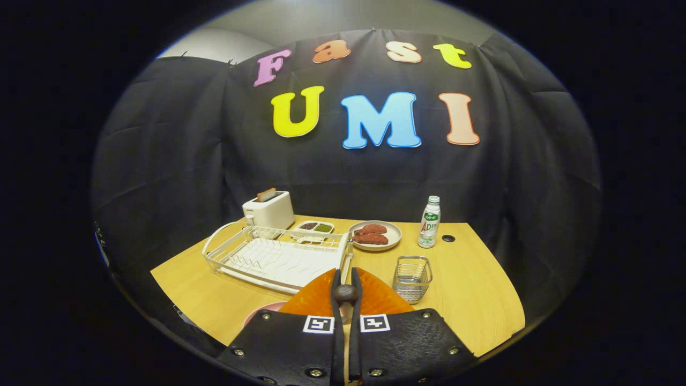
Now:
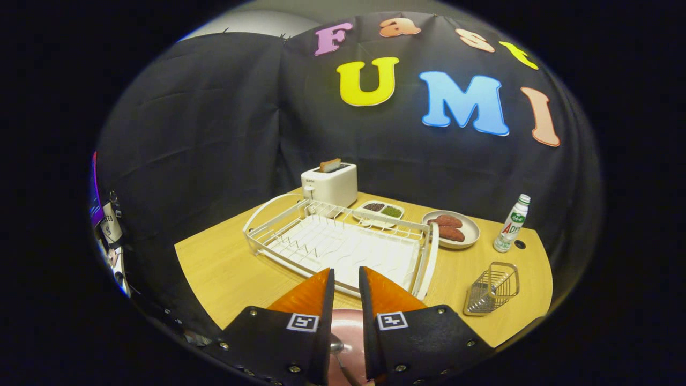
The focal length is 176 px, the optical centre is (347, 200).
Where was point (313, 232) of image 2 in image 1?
[257, 251]
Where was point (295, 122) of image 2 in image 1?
[236, 154]
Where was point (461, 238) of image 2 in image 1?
[384, 241]
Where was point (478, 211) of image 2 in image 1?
[401, 216]
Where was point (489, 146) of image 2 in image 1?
[404, 158]
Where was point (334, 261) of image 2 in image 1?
[273, 269]
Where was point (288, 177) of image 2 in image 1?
[234, 206]
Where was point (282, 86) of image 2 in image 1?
[225, 118]
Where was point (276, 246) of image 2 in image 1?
[231, 264]
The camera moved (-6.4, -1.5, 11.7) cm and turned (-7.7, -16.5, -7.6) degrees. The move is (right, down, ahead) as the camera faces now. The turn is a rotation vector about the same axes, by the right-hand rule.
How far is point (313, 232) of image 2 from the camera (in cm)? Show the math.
Same point in image 1: (257, 251)
Lens distortion: too large to triangulate
Depth ≈ 51.1 cm
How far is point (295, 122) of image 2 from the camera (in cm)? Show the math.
Same point in image 1: (236, 154)
Lens distortion: too large to triangulate
Depth ≈ 91.5 cm
